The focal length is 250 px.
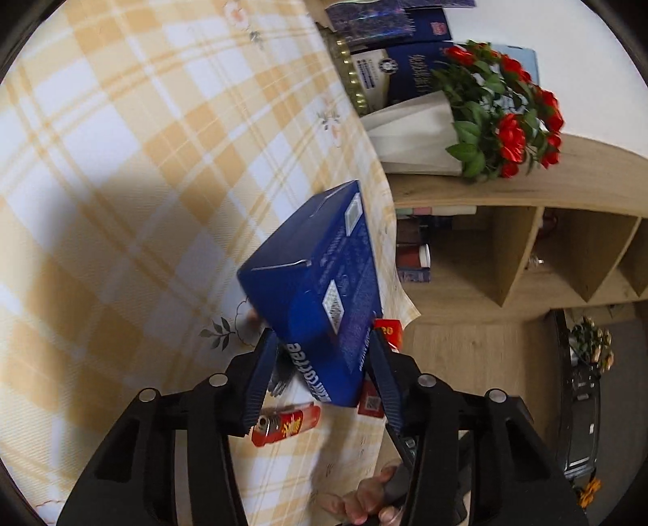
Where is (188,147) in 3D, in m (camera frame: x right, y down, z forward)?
(-0.063, -0.058, 0.095)

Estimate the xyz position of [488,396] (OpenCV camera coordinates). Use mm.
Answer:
(57, 44, 63)

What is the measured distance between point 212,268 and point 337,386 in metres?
0.112

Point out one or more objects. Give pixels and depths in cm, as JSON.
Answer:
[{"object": "red lighter", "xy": [288, 425], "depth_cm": 14.9}, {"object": "blue coffee box", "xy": [316, 283], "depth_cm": 12.4}]

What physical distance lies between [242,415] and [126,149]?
107 mm

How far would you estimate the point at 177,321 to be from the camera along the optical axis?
0.094 metres

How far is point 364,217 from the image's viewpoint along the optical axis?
19.7 cm

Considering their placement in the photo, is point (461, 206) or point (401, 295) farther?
point (401, 295)

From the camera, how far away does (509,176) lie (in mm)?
380

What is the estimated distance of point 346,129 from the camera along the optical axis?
0.298 metres

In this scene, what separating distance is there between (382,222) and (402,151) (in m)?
0.145

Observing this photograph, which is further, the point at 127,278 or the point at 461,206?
the point at 461,206

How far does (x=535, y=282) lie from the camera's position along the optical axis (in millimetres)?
623

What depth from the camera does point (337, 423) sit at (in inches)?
10.47

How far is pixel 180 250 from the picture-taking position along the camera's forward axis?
0.318ft

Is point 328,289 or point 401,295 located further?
point 401,295

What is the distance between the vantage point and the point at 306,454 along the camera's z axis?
193 mm

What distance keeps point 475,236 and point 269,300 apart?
37.16 inches
